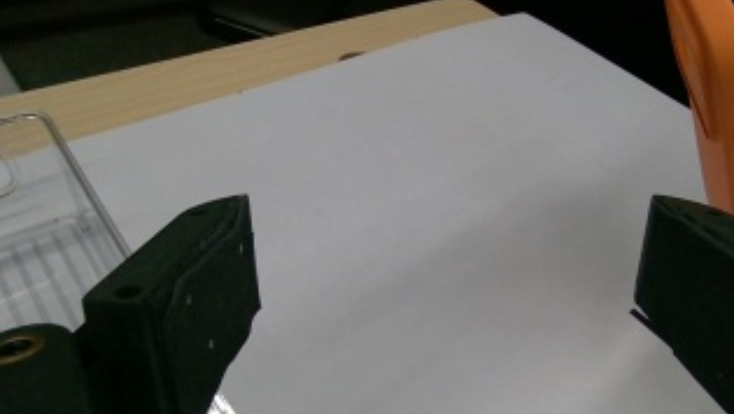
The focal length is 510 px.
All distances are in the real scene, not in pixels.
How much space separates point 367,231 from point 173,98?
0.711 feet

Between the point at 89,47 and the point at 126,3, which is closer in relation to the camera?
the point at 89,47

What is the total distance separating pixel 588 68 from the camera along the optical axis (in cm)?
54.3

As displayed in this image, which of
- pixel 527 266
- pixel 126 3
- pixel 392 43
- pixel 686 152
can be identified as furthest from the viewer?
pixel 126 3

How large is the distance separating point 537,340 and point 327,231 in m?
0.148

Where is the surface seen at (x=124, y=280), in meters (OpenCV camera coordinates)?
(-0.033, 0.010, 0.073)

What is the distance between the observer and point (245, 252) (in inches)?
3.75

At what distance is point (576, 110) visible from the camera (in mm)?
480

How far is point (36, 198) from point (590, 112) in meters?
0.453

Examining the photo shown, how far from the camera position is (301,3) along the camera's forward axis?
3.315ft

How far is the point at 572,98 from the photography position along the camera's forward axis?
0.493m

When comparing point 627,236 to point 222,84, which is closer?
point 627,236

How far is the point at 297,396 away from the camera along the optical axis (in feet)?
0.833

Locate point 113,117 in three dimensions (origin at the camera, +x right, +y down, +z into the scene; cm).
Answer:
(-19.4, -6.9, 41.2)

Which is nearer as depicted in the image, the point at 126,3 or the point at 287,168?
the point at 287,168

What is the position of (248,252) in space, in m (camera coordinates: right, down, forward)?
(-0.022, 0.009, 0.097)

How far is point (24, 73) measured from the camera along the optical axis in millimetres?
1421

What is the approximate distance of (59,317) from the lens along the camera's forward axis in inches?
10.54

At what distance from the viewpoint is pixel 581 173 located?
0.411m

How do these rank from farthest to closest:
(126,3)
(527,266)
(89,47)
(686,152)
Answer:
(126,3)
(89,47)
(686,152)
(527,266)

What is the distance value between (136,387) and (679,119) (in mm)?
569

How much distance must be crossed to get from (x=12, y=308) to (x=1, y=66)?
54.49 inches

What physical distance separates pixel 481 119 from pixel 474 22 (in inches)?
9.49
